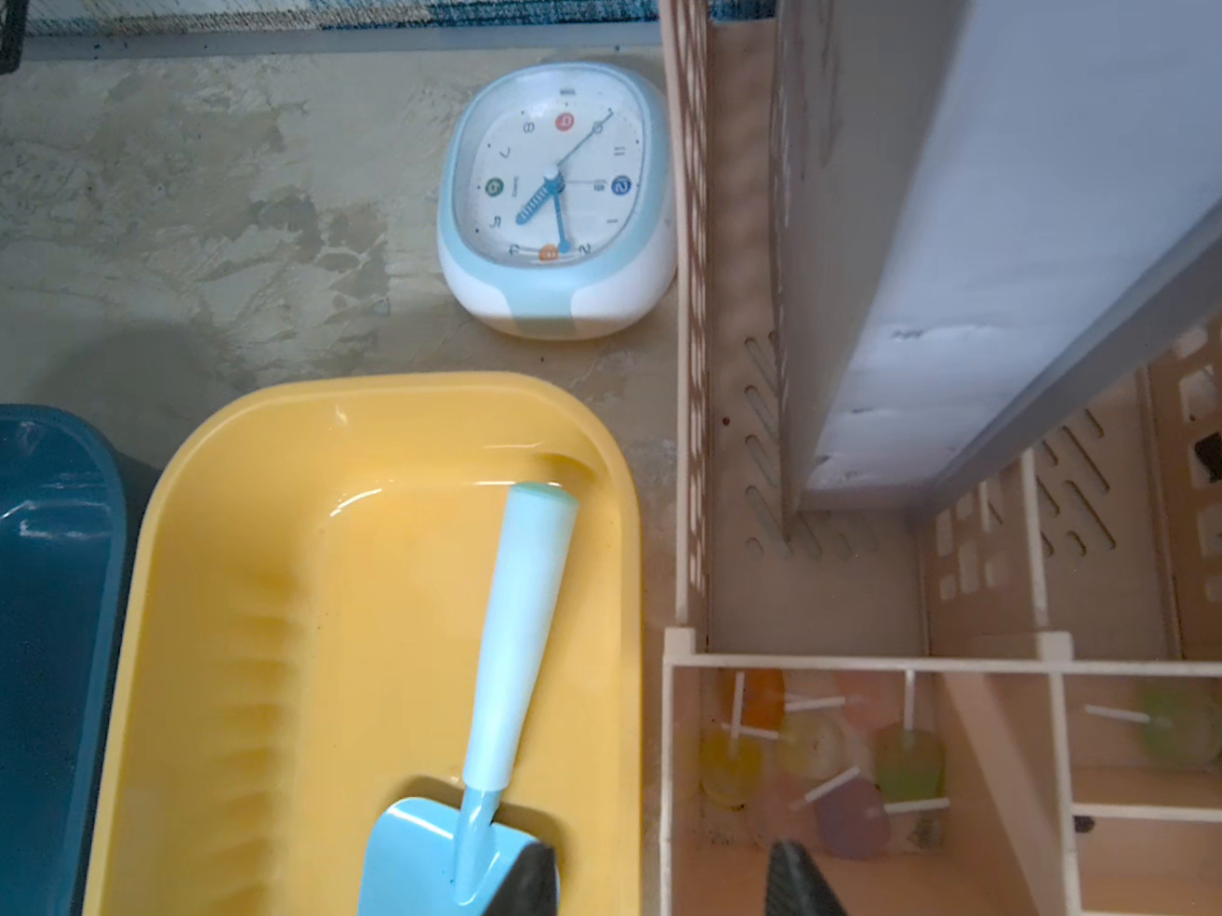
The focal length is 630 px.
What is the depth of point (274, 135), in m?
0.311
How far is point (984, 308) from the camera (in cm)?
9.8
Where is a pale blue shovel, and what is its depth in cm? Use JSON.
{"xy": [438, 862], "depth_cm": 22.3}
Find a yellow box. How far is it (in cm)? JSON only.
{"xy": [326, 510], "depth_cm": 25.7}
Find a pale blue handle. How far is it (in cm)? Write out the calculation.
Pixel: (543, 510)
Opposite edges: (489, 791), (545, 485)
Apparent span = √((545 - 489)² + (791 - 485)²) = 311 px
Real span ≈ 10.4 cm
Depth = focal length × real span / apparent span = 630 × 10.4 / 311 = 21.1 cm
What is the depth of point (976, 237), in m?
0.082
